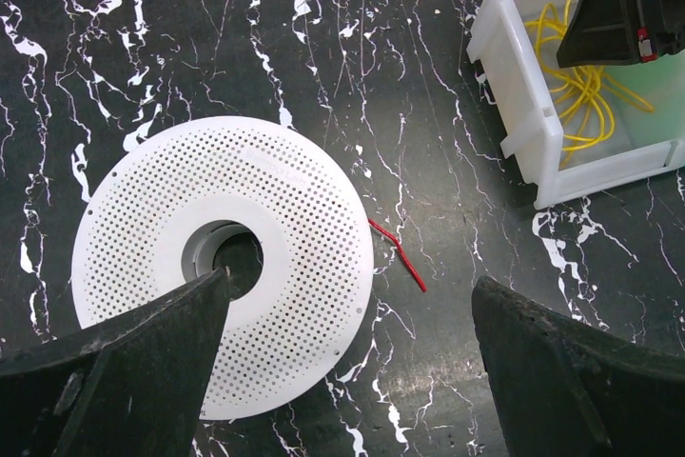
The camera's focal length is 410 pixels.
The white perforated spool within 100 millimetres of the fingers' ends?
no
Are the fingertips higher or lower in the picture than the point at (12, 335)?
higher
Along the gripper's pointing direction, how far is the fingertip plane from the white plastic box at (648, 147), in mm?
approximately 161 millimetres
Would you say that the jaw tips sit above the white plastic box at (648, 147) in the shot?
no
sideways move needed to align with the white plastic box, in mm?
right by 221 millimetres
